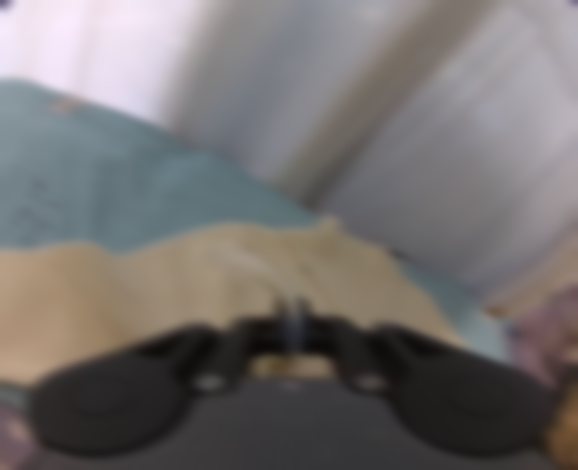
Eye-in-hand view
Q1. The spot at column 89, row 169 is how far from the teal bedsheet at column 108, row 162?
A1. 25 mm.

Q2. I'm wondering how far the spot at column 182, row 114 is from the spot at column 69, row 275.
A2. 303 mm.

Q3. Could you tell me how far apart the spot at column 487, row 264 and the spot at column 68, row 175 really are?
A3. 866 mm.

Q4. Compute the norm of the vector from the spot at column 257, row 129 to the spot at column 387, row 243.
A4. 374 mm.

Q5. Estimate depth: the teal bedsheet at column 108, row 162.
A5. 245 mm.

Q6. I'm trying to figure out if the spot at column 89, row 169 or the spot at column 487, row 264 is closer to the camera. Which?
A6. The spot at column 89, row 169.

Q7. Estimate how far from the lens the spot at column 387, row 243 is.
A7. 577 mm.

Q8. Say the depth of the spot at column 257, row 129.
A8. 381 mm.

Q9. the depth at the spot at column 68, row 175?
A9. 206 mm.

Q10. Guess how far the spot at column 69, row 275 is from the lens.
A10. 143 mm.

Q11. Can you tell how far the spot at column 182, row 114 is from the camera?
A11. 356 mm.

